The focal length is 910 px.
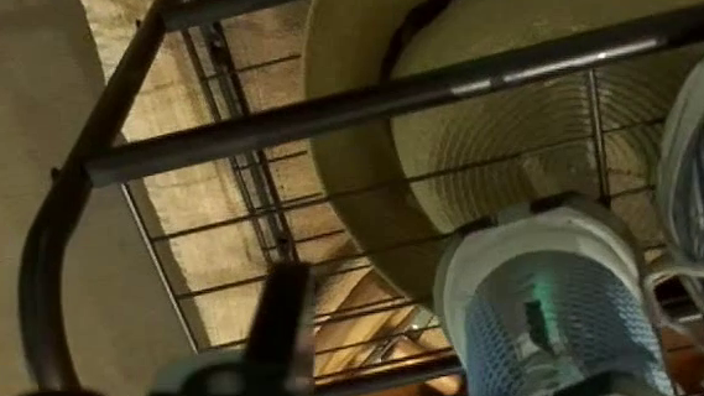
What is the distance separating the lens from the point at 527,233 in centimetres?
34.1

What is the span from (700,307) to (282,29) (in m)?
0.365

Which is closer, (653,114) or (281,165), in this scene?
(653,114)

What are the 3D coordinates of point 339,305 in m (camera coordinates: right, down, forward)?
(-0.010, 0.086, 0.728)

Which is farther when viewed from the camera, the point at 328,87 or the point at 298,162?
the point at 298,162

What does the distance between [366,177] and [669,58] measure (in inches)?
6.57

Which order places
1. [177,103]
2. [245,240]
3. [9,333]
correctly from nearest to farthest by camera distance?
1. [177,103]
2. [245,240]
3. [9,333]

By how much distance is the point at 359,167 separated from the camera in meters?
0.470

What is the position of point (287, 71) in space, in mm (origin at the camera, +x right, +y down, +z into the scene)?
(-46, -92, 656)

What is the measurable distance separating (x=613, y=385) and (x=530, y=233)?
8.9 cm

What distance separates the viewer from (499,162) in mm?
419

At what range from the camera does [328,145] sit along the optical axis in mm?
464

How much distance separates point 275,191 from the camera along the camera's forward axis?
67.8 centimetres

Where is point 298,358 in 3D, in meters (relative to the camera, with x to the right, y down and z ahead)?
(-0.008, 0.023, 0.132)

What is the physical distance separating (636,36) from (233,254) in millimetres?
467

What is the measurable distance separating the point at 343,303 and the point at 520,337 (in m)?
0.424

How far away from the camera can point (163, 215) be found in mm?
727

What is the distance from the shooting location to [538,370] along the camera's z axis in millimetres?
299

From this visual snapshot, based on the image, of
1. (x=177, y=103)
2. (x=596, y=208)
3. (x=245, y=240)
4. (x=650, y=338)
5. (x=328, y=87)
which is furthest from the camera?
(x=245, y=240)

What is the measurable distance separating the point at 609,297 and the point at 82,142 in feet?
0.691

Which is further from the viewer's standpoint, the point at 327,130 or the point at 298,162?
the point at 298,162

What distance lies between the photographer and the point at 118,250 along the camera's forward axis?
1603 millimetres

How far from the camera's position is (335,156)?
0.466 meters
